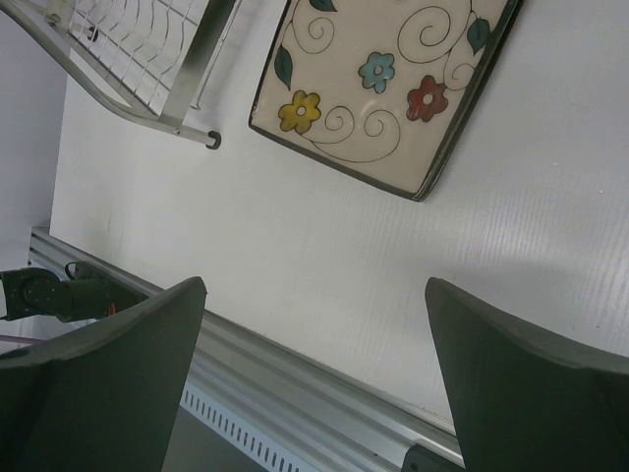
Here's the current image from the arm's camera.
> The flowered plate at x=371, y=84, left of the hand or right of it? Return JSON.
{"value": "right"}
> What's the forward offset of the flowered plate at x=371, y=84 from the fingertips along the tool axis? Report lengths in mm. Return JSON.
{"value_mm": 245}
